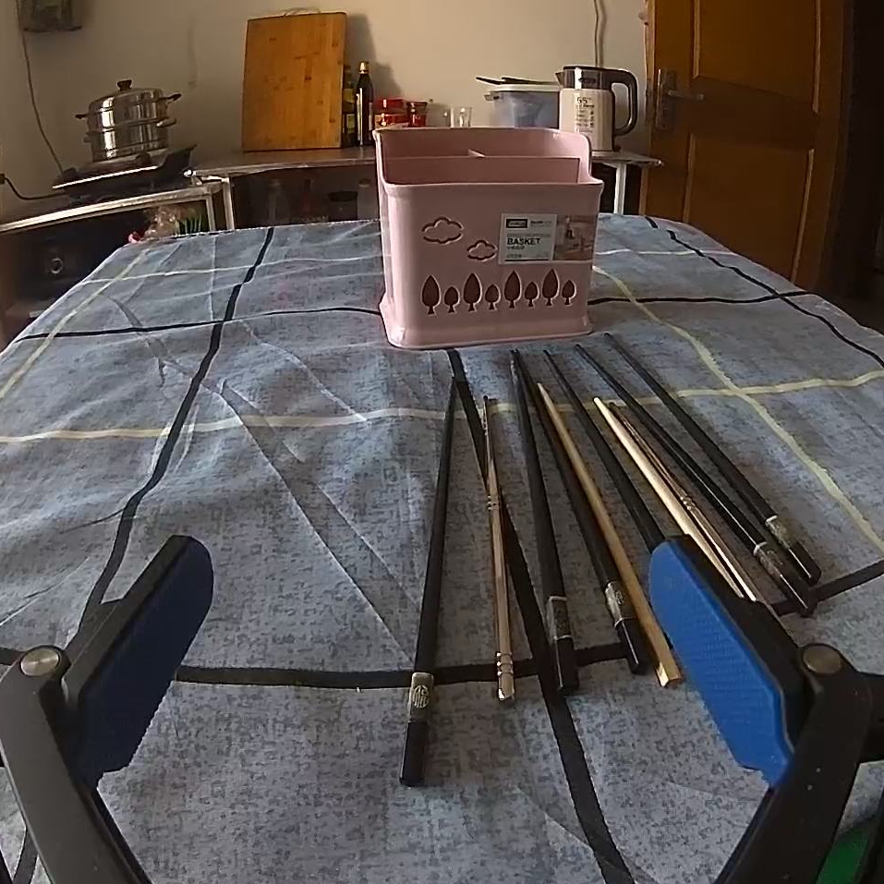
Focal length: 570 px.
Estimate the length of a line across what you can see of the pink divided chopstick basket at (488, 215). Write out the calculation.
Real size ≈ 14.5 cm
Edge pixels: (381, 238), (596, 233)
Size in the image = sqrt((596 - 381)^2 + (238 - 233)^2) = 215 px
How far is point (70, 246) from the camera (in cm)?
133.6
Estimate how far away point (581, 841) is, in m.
0.11
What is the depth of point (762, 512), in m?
0.22
